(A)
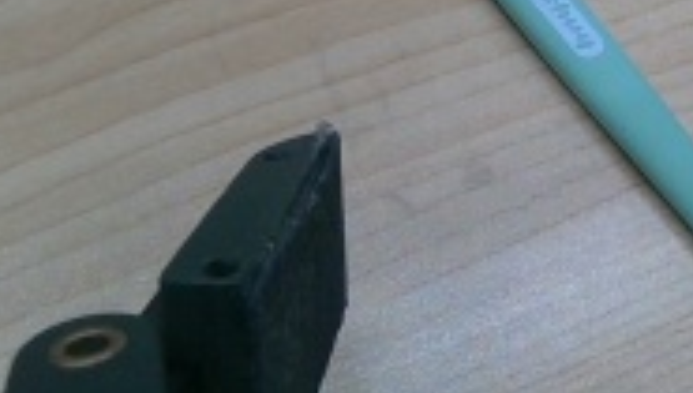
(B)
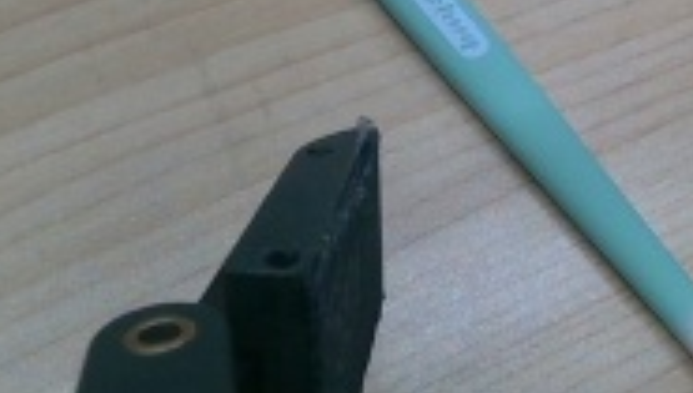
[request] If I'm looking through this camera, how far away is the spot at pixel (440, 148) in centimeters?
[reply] 16.0 cm.
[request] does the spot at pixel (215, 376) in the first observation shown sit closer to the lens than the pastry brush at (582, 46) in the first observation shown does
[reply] Yes.
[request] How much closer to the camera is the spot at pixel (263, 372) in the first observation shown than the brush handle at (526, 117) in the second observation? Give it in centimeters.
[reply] 8.1 cm.
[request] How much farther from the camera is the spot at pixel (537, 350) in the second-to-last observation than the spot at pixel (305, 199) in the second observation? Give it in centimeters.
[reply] 5.6 cm.
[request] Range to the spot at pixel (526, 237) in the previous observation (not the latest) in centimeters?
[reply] 15.0 cm.
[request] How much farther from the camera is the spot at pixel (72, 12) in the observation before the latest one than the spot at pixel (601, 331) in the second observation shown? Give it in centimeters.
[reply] 2.9 cm.
